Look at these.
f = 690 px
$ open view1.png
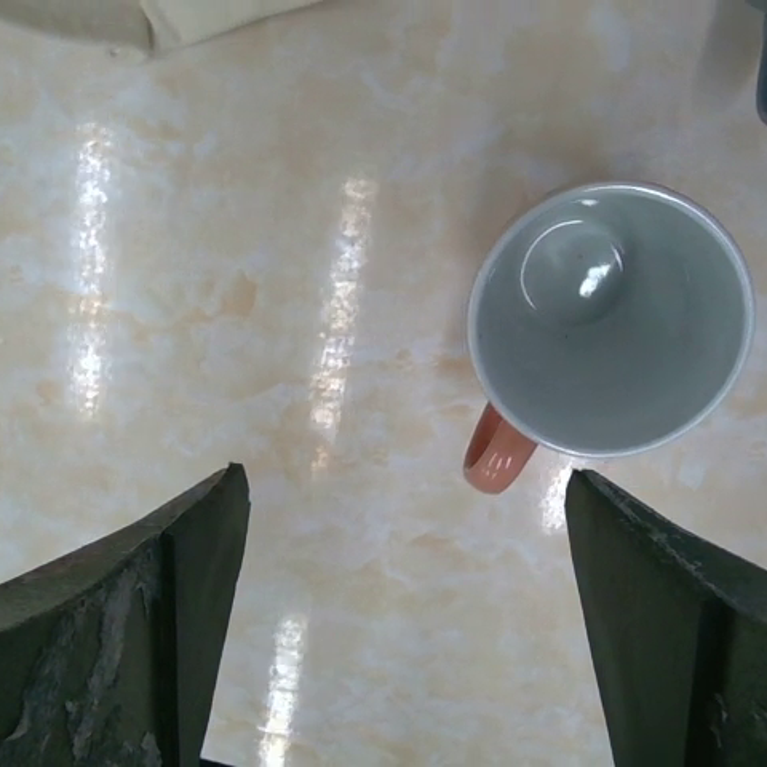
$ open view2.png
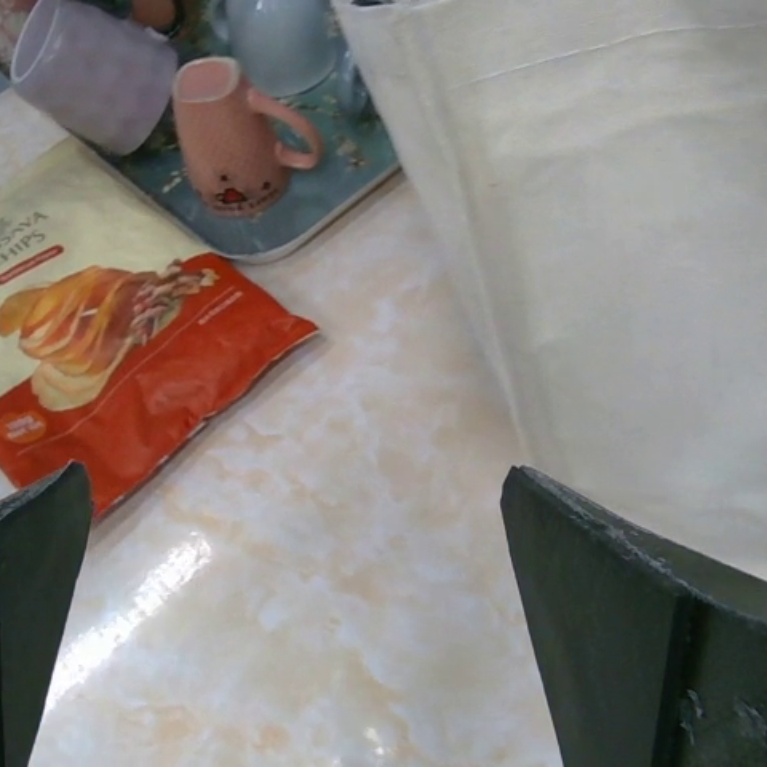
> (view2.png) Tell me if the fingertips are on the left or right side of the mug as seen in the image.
right
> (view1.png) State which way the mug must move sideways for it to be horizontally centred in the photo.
left
